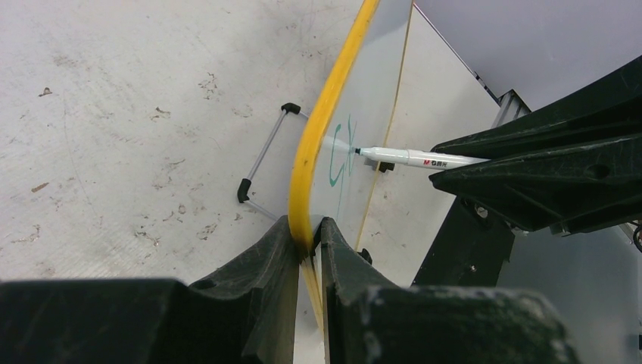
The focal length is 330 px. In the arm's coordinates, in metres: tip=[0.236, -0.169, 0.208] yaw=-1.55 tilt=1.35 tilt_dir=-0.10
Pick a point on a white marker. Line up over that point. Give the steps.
White marker: pixel (416, 158)
Going straight down, the gripper lands at: (307, 223)
Offset right in the picture ≈ 0.069 m
Offset up in the picture ≈ 0.051 m
Picture right, in the arm's axes = (cos(yaw), sin(yaw)) = (cos(-1.55), sin(-1.55)) = (0.021, -1.000)
Picture up, in the arm's axes = (-sin(yaw), cos(yaw)) = (1.000, 0.021)
Move = offset right · picture right + offset up · picture up = 0.069 · (0.021, -1.000) + 0.051 · (1.000, 0.021) = (0.052, -0.068) m
Goal = tip + move = (0.236, -0.169) + (0.052, -0.068) = (0.288, -0.237) m
Distance to move = √(0.052² + (-0.068)²) = 0.086 m
Lined up already (within 0.02 m)? 0.086 ≥ 0.02, so no
